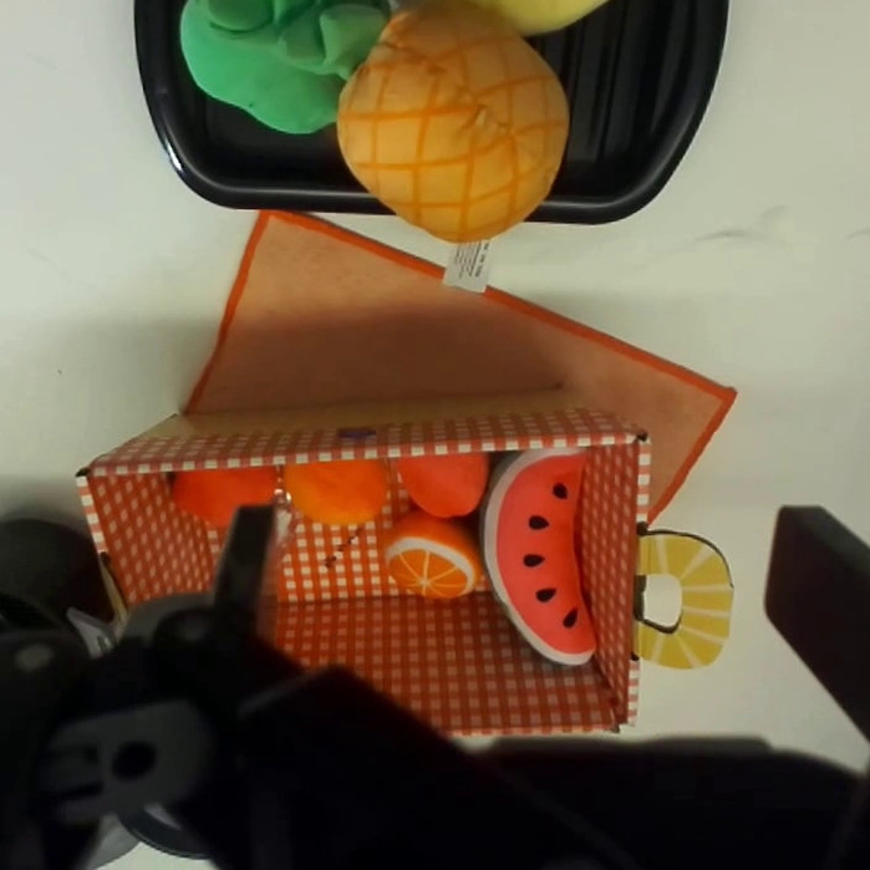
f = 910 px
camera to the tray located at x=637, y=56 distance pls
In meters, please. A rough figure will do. 0.42
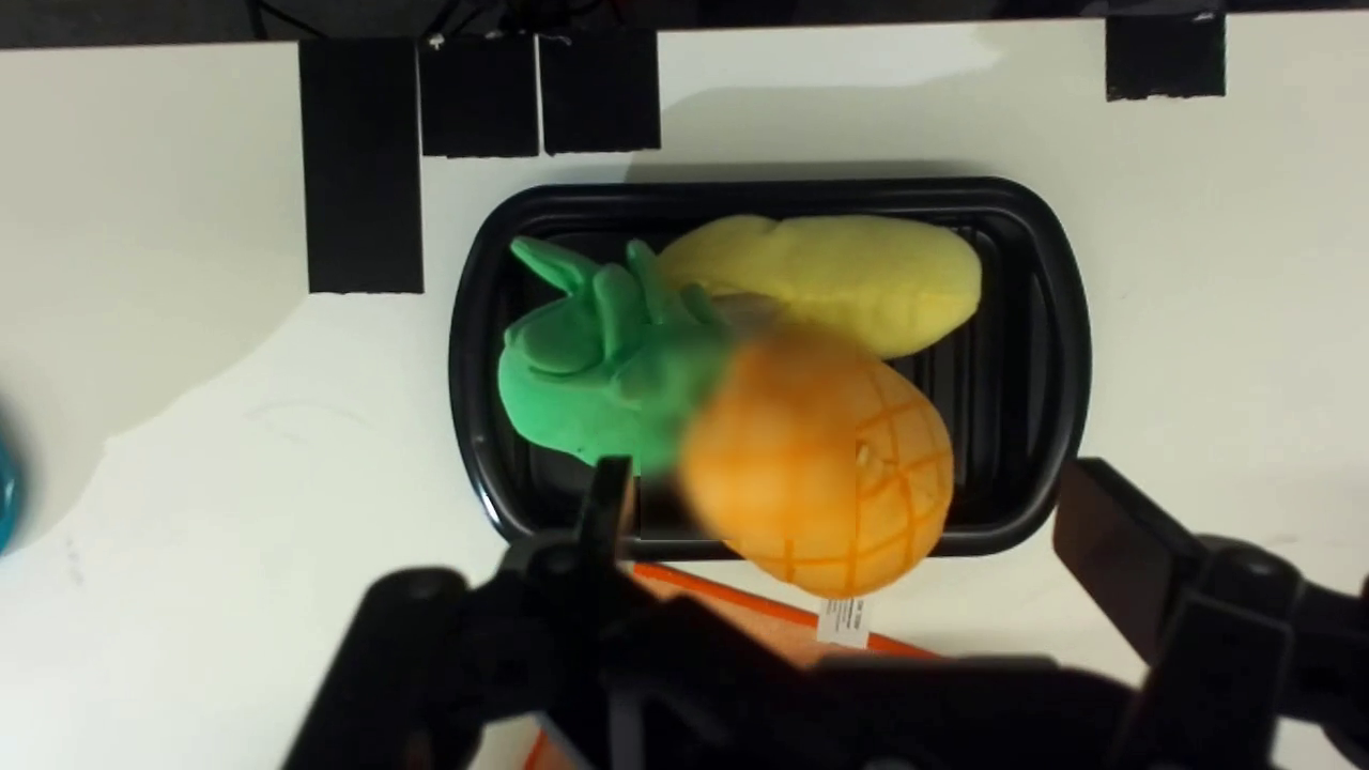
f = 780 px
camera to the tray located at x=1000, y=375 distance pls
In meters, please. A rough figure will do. 0.34
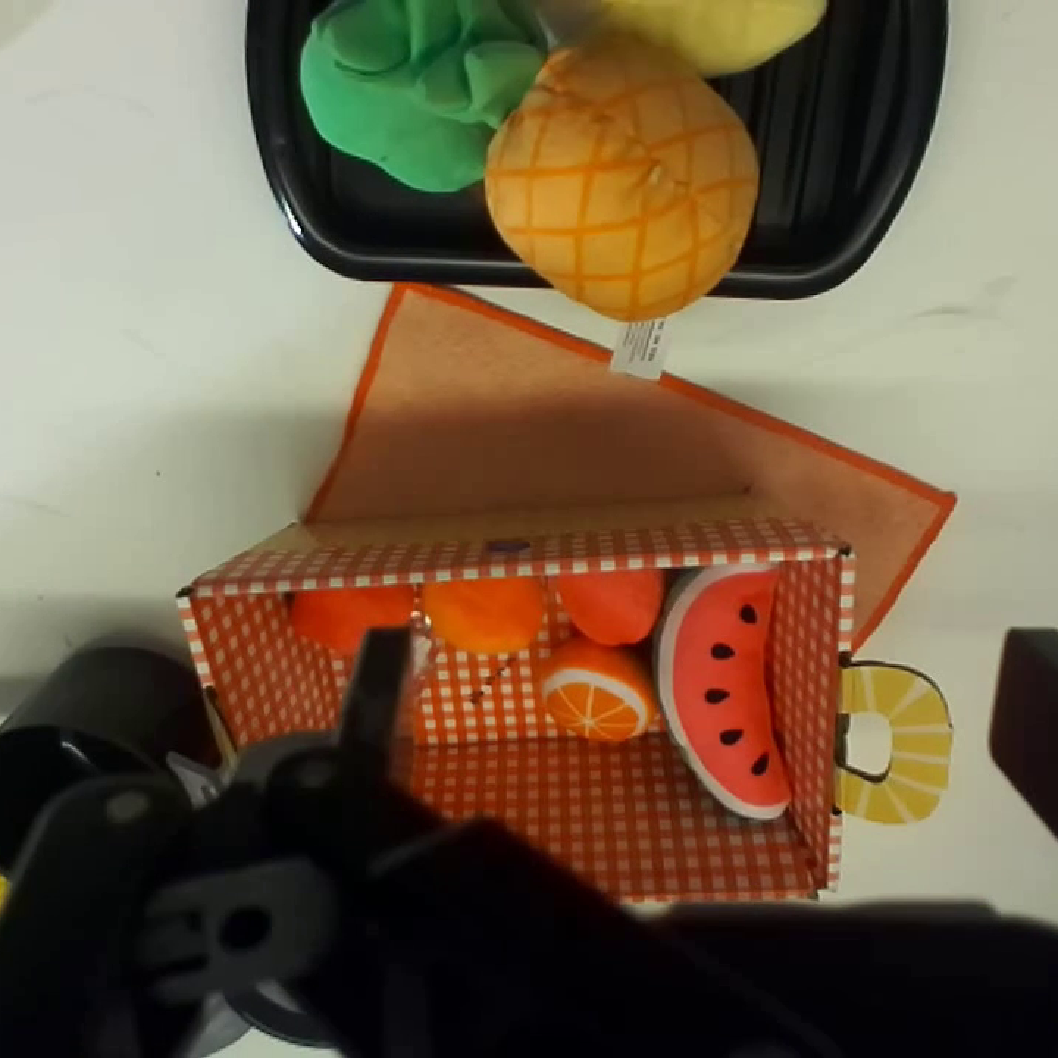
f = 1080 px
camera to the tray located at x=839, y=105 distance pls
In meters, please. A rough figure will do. 0.42
